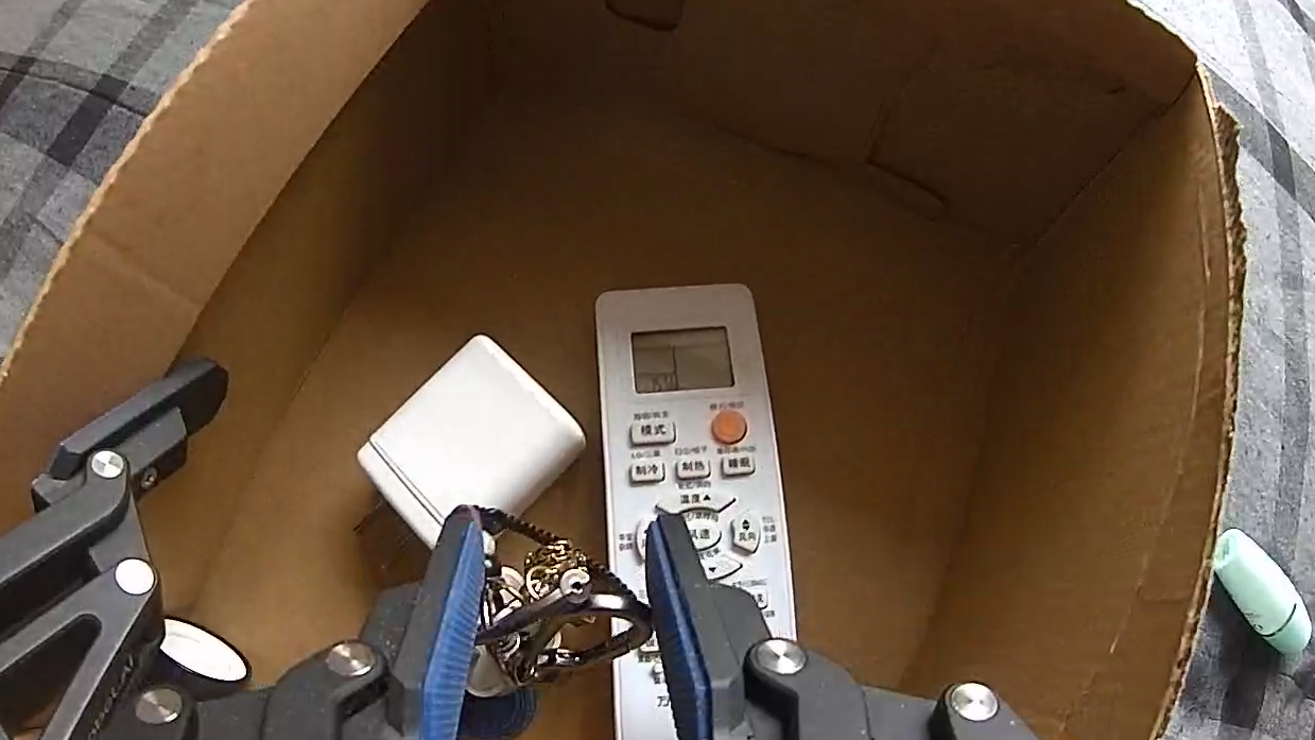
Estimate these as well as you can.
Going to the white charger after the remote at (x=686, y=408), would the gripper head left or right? left
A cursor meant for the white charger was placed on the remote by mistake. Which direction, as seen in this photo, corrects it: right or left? left
